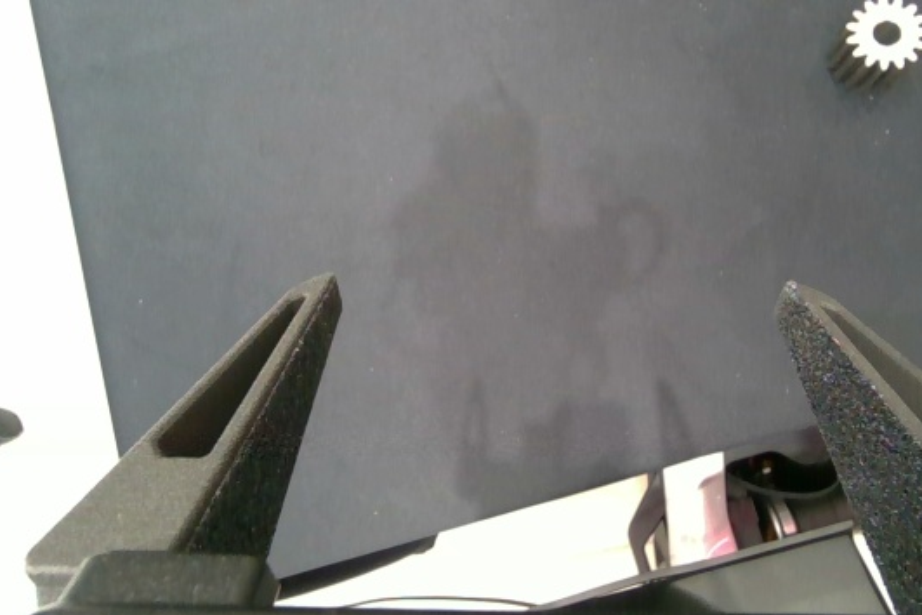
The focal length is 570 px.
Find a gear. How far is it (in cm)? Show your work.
Pixel: (881, 44)
Edges: (846, 29), (914, 60)
Size in the image = √((914 − 846)² + (60 − 29)²) = 75 px
Real size ≈ 3.9 cm
Distance = focal length × real size ÷ size in the image = 570 × 3.9 ÷ 75 = 29.6 cm
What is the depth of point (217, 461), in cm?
7.5
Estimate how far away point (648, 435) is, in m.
0.32
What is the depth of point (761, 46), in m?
0.33
